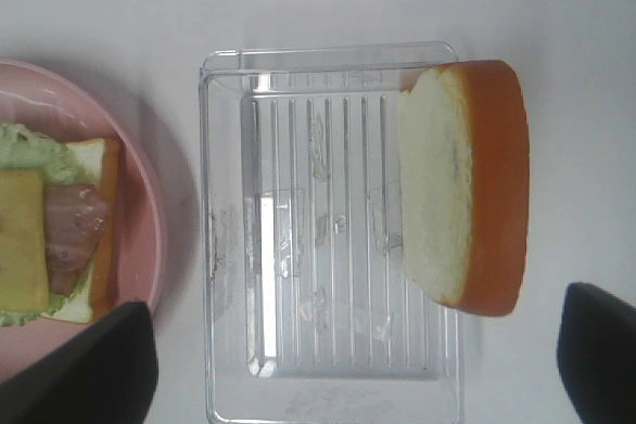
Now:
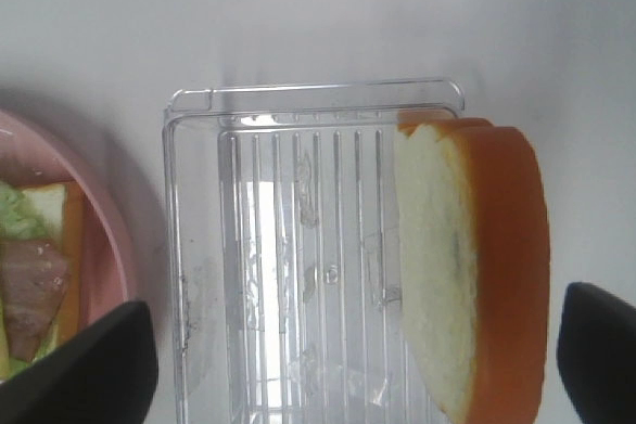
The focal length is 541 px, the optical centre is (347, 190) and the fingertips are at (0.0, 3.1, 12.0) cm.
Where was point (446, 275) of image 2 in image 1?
[445, 182]
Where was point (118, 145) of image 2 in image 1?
[152, 111]
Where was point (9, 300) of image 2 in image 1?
[51, 240]
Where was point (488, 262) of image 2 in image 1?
[481, 154]
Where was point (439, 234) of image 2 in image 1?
[438, 153]
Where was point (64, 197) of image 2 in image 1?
[104, 150]
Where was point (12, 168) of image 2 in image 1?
[54, 127]
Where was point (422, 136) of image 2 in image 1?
[423, 80]
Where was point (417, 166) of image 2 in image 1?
[419, 110]
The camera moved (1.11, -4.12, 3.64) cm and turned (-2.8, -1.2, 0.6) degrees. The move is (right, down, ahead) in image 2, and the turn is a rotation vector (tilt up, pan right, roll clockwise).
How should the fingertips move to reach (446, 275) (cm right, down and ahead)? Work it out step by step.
Same point in image 1: (445, 182)
Lens distortion: small
With the camera's turn undone = (445, 182) rotated by (2.8, 1.2, -0.6) degrees = (457, 154)
Disparity in y = 154 - 275 = -121 px
Pixels from centre = 154 - 190 = -36 px
Depth = (focal length * move down - pixels from centre * move ahead) / disparity = (541 * (-4.12) - (-36) * 3.64) / (-121) = (-2228.92 - (-131.04)) / (-121) = -2097.88 / (-121) = 17.3 cm
Right of the camera = (x - centre x) * depth / focal length = (446 - 347) * 17.3 / 541 = 3.2 cm
Down from the camera = (y - centre y) * depth / focal length = (275 - 190) * 17.3 / 541 = 2.7 cm
Offset = (right, down, depth) - fingertips = (3.2, 2.7, 17.3) - (0.0, 3.1, 12.0) = (3.2, -0.4, 5.3) cm
Would the fingertips close on that exact spot? no
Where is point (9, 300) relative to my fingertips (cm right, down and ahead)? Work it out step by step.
Same point in image 1: (51, 240)
Lens distortion: small
With the camera's turn undone = (51, 240) rotated by (2.8, 1.2, -0.6) degrees = (67, 216)
Disparity in y = 216 - 300 = -84 px
Pixels from centre = 216 - 190 = 26 px
Depth = (focal length * move down - pixels from centre * move ahead) / disparity = (541 * (-4.12) - 26 * 3.64) / (-84) = (-2228.92 - 94.64) / (-84) = -2323.56 / (-84) = 27.7 cm
Right of the camera ~ -17.1 cm
Down from the camera ~ 5.5 cm
Offset = (right, down, depth) - fingertips = (-17.1, 5.5, 27.7) - (0.0, 3.1, 12.0) = (-17.1, 2.4, 15.7) cm
Would the fingertips close on that exact spot? no
